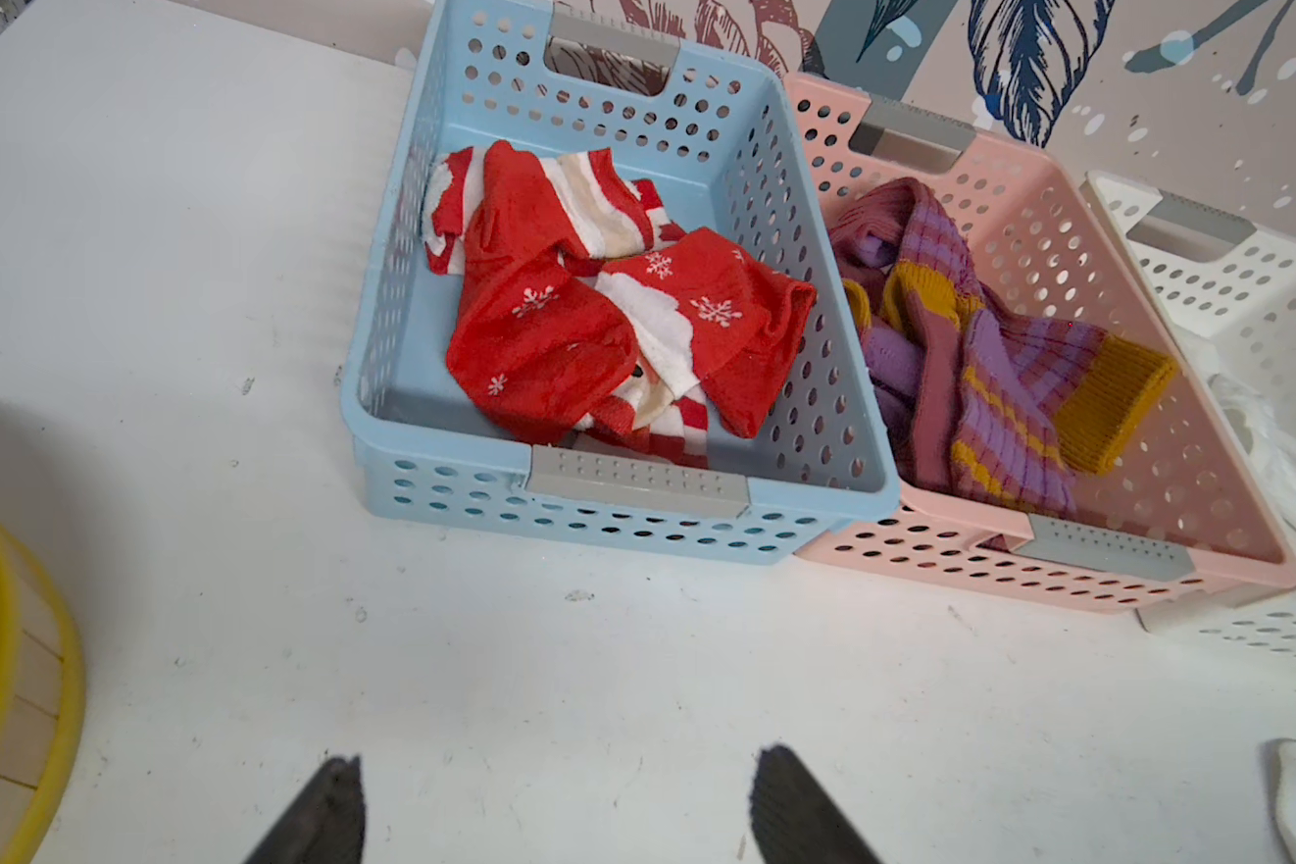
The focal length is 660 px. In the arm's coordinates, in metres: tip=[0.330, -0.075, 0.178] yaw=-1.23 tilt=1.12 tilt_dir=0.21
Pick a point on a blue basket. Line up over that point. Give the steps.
Blue basket: at (708, 136)
Spot straight below the gripper: (425, 861)
Error right in the picture ≈ 0.140 m
Error up in the picture ≈ 0.379 m
Picture right, in the arm's axes = (cos(yaw), sin(yaw)) = (cos(-1.23), sin(-1.23)) = (0.334, -0.942)
Picture up, in the arm's axes = (-sin(yaw), cos(yaw)) = (0.942, 0.334)
Move = error right × picture right + error up × picture up = 0.140 × (0.334, -0.942) + 0.379 × (0.942, 0.334) = (0.404, -0.005) m
Goal = tip + move = (0.330, -0.075) + (0.404, -0.005) = (0.734, -0.080) m
Length of the move = √(0.404² + (-0.005)²) = 0.404 m
Lined up before moving (within 0.02 m)? 0.404 ≥ 0.02, so no
